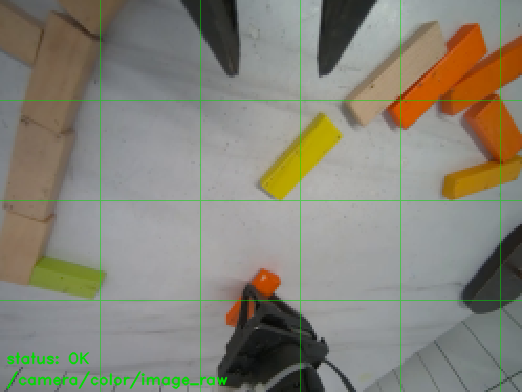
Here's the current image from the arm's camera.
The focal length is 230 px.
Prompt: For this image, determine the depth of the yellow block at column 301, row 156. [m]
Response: 0.221m

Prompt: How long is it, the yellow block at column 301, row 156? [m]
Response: 0.089m

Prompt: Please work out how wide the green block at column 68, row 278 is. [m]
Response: 0.033m

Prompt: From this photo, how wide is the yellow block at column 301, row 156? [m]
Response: 0.031m

